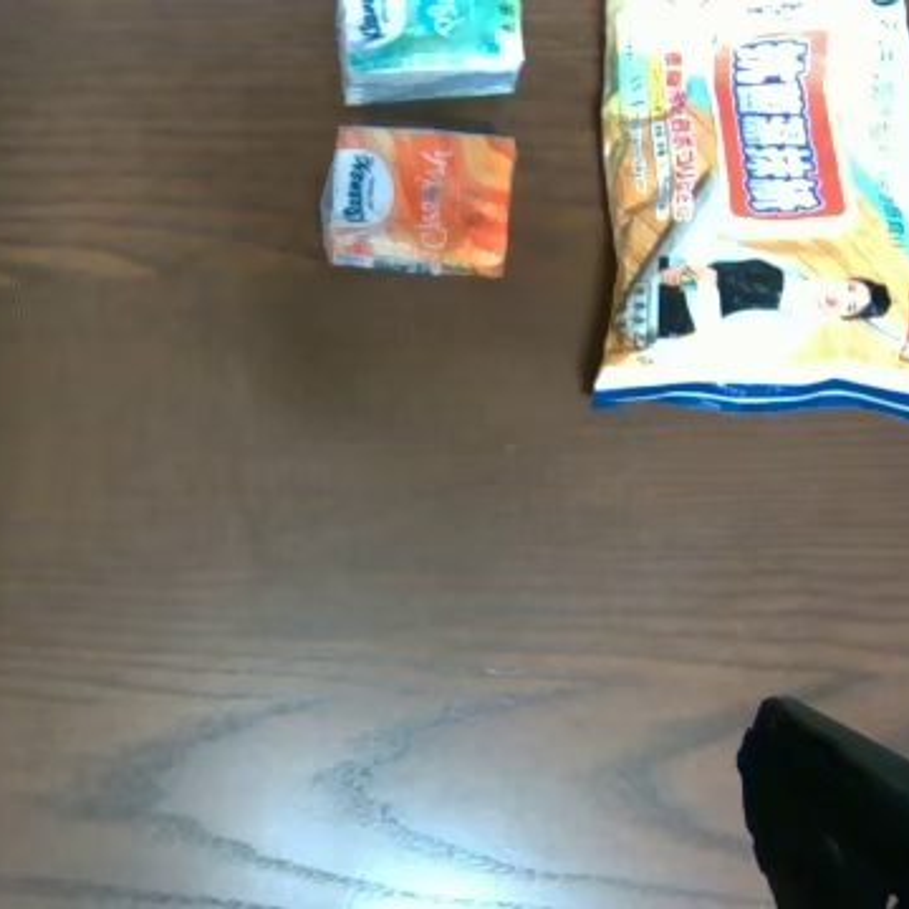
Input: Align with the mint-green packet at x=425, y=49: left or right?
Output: right
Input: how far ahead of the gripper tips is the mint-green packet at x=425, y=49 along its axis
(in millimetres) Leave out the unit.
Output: 297
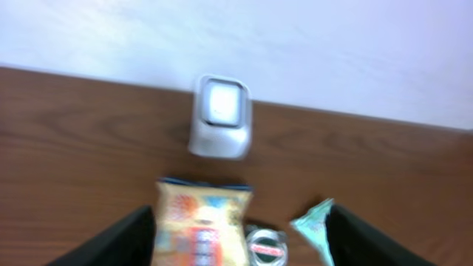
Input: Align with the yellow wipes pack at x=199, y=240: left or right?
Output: left
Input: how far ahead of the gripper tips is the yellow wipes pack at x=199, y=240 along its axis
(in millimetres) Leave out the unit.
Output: 153
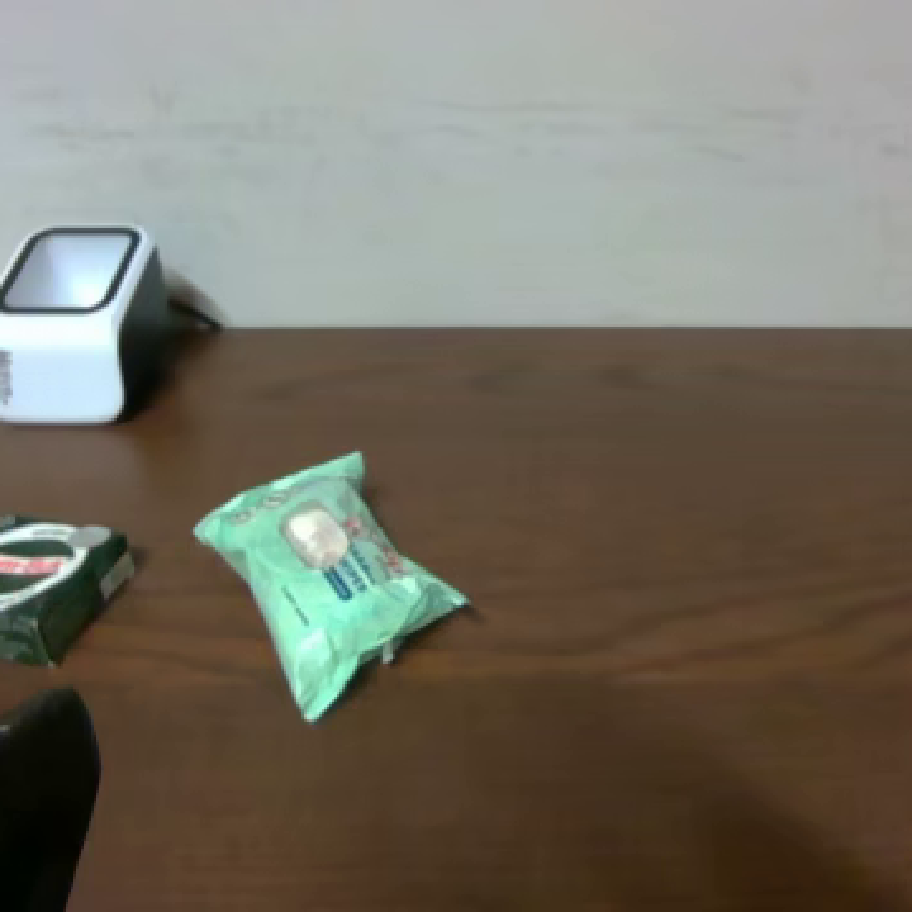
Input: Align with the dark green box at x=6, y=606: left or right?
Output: left
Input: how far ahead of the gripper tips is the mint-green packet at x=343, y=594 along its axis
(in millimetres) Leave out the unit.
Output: 191
